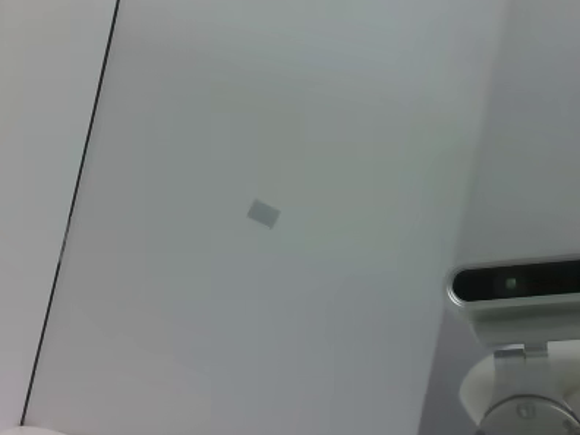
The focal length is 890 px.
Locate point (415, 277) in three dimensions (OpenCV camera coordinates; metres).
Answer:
(0.126, 0.061, 0.901)

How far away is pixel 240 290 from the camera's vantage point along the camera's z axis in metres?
0.914

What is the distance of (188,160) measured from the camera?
91.4 cm

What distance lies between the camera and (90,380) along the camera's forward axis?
3.048ft

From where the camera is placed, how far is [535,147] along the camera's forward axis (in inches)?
54.38

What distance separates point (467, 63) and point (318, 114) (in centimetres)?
15.9

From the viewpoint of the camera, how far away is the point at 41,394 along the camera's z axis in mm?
935

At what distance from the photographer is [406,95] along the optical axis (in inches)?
35.39

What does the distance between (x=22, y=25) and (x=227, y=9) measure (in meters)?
0.226

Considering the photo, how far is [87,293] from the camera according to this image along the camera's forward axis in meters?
0.926

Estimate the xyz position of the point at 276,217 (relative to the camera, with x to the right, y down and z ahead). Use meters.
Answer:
(-0.014, 0.000, 0.910)

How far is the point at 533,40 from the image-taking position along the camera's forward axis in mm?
1387

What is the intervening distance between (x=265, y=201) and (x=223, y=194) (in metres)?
0.044

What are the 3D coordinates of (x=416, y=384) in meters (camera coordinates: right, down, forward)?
(0.127, 0.167, 0.900)

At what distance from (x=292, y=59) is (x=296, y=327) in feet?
0.897

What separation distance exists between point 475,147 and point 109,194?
14.85 inches

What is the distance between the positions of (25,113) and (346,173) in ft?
1.034

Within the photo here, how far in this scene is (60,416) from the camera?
93.4cm
